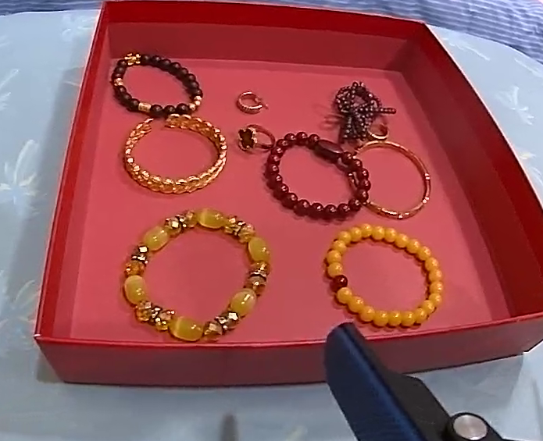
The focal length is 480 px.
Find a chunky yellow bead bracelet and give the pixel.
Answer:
(193, 275)

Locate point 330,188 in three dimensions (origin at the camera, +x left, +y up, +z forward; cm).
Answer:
(-3.5, 1.8, 28.0)

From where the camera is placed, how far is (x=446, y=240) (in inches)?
10.71

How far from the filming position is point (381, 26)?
1.106 feet

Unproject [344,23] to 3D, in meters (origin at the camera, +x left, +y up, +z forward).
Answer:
(-0.060, 0.142, 0.332)

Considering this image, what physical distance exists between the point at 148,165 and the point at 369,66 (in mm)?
202

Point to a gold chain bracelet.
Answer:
(176, 154)

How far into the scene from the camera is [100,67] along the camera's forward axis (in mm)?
278

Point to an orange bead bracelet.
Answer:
(384, 277)

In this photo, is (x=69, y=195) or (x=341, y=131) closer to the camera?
(x=69, y=195)

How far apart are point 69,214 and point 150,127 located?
0.341ft

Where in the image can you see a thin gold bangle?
(402, 179)

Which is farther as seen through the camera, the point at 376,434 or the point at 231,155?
the point at 231,155

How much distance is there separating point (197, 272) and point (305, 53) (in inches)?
7.95

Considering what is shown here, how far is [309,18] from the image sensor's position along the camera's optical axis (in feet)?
1.066

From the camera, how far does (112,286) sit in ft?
0.705

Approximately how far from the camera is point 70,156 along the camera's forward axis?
0.198 metres

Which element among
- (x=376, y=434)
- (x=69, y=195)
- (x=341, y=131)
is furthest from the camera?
(x=341, y=131)

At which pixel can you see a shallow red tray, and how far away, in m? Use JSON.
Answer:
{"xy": [523, 187], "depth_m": 0.247}

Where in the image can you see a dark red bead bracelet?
(316, 176)

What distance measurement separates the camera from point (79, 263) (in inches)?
8.57

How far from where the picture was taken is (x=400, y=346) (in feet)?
0.601

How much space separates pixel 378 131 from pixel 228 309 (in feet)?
0.568
